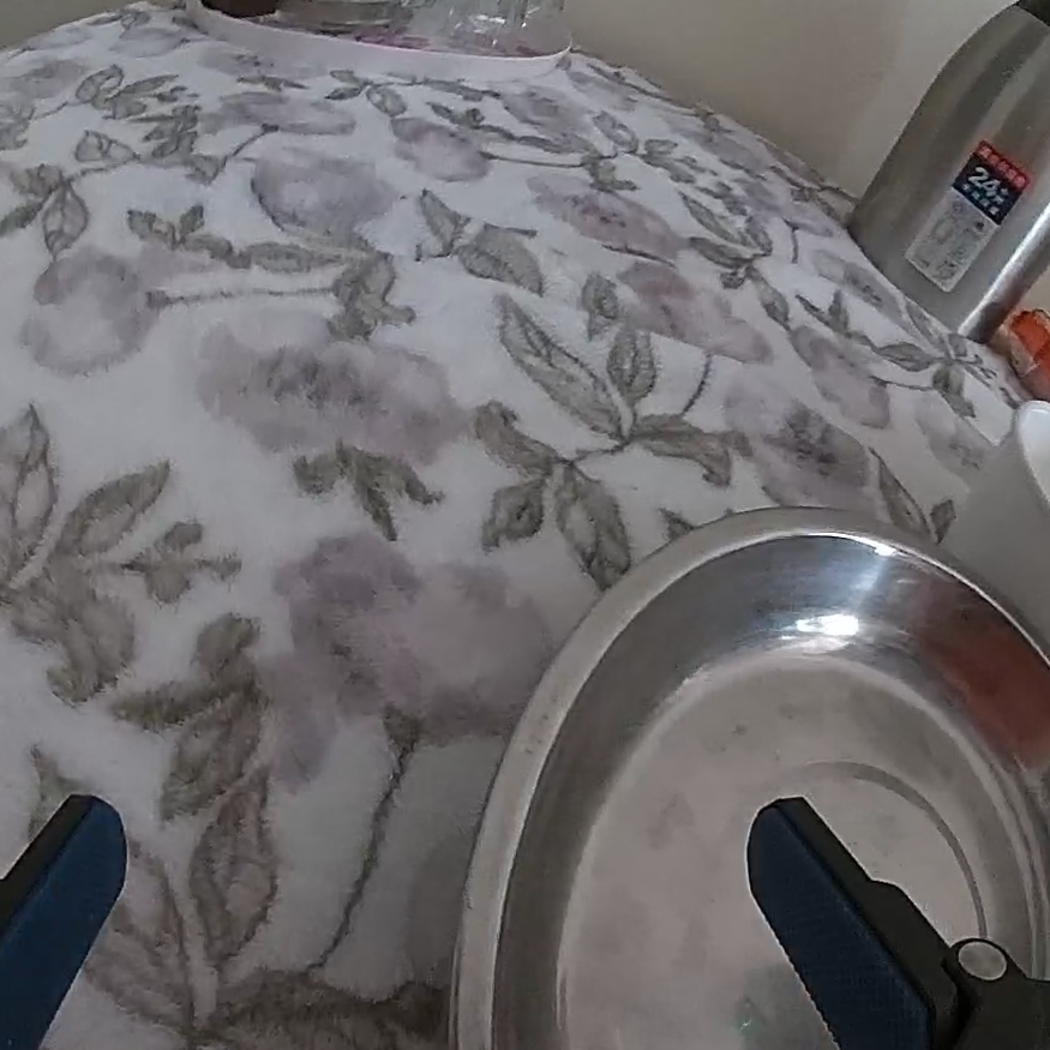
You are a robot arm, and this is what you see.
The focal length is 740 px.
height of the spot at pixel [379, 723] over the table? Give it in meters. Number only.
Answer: 0.000
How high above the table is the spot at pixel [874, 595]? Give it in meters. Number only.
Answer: 0.019
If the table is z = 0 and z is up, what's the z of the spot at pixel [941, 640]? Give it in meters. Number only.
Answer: 0.016
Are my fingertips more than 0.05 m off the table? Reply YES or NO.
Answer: NO.
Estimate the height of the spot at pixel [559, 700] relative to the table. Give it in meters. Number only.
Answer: 0.031
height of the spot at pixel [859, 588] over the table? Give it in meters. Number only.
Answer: 0.020
